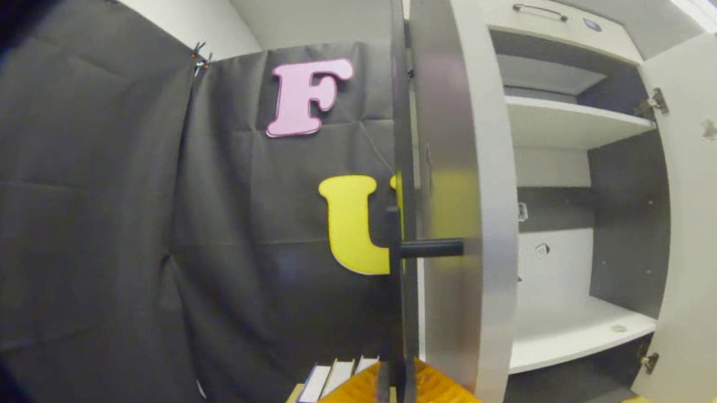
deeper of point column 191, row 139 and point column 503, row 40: point column 191, row 139
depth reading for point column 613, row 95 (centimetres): 44.3
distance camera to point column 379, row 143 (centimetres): 86.3
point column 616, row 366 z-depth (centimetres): 37.9
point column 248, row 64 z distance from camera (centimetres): 93.2
